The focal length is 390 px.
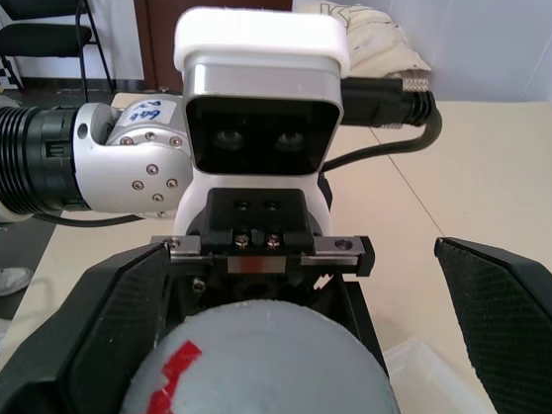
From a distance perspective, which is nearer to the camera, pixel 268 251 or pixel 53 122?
pixel 268 251

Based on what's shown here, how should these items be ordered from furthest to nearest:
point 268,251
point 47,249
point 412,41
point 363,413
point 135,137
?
point 412,41, point 47,249, point 135,137, point 268,251, point 363,413

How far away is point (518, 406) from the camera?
6.9 centimetres

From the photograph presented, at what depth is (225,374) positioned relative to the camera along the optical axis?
0.218ft

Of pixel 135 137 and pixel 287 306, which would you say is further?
pixel 135 137

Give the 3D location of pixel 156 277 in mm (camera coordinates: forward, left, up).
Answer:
(90, 28, -16)

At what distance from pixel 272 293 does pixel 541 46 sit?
896 millimetres

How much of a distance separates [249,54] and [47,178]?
0.142 metres

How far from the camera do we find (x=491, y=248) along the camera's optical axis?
0.281 ft

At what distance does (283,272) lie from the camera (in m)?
0.127

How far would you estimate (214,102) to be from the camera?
0.097 m

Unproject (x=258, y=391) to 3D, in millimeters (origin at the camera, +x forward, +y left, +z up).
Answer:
(65, 3, -31)

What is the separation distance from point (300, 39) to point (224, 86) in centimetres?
2.2

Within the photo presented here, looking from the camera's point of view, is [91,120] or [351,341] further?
[91,120]

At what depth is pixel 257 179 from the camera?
0.439ft

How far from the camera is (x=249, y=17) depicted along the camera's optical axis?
9.6 cm

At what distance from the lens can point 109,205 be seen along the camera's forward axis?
0.653 ft

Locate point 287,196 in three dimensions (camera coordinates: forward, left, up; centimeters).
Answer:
(13.5, -0.4, 0.4)

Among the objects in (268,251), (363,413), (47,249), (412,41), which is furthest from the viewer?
(412,41)

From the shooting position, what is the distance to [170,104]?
201mm

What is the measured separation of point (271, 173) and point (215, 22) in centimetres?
5.1

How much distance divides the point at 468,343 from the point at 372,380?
29 mm

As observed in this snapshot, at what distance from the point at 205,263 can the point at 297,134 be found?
4.8 centimetres
